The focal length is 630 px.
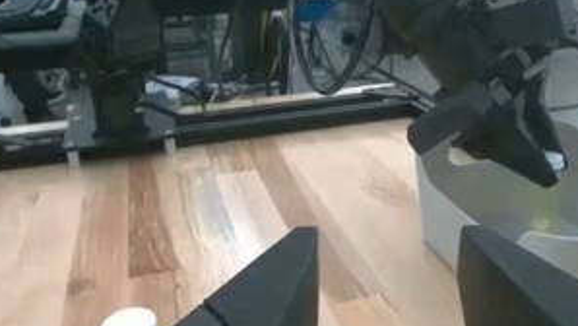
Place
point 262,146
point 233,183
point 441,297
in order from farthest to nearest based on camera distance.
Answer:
1. point 262,146
2. point 233,183
3. point 441,297

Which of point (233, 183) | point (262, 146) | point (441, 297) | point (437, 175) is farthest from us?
point (262, 146)

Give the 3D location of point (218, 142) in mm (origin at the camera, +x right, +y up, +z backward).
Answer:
(-83, 25, -765)

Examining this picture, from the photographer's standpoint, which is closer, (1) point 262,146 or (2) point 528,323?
(2) point 528,323

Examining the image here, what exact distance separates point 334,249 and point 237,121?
12.91 inches

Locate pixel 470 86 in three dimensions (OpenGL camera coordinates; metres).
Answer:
(0.120, 0.051, -0.405)

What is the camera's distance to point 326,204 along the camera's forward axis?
580 millimetres

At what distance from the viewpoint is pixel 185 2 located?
1.21m

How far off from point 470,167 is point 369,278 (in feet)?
0.43

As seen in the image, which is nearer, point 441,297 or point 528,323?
point 528,323

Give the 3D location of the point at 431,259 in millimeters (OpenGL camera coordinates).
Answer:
(111, -74, -480)

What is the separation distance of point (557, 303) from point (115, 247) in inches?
19.38

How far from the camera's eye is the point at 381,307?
427 millimetres

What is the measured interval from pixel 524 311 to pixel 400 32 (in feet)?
1.31

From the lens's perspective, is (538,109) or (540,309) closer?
(540,309)

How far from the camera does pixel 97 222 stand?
22.90 inches

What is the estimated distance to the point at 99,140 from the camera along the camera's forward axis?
72.6cm

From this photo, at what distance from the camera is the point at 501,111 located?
423mm

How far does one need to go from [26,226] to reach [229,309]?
0.56m

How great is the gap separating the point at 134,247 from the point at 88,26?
282 mm

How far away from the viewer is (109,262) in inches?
19.99

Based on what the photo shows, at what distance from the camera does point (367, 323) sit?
41.2 cm

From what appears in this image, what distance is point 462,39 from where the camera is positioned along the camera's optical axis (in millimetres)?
435
